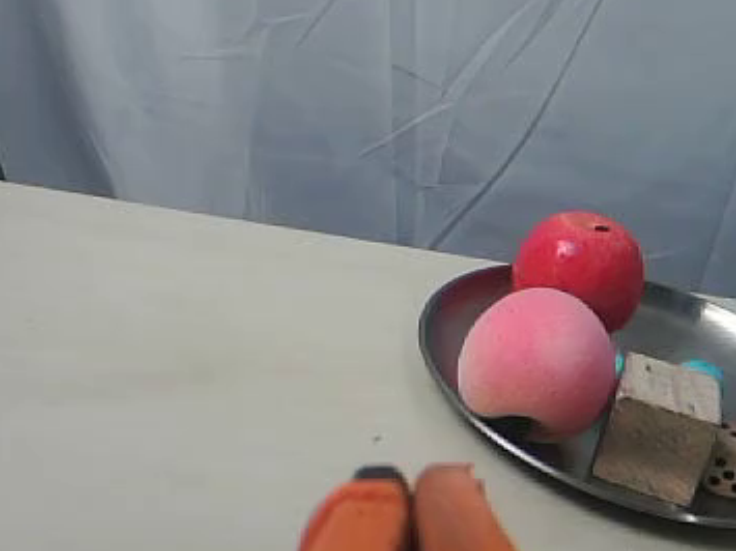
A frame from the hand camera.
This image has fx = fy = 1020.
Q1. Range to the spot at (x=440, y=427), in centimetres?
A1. 53.3 centimetres

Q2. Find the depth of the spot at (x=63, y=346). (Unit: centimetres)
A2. 53.9 centimetres

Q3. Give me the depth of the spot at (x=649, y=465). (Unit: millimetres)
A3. 501 millimetres

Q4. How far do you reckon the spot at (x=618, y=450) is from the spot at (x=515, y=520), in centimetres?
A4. 6.8 centimetres

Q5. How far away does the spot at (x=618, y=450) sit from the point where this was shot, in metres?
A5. 0.503 metres

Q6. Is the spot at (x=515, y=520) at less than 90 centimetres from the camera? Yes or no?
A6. Yes

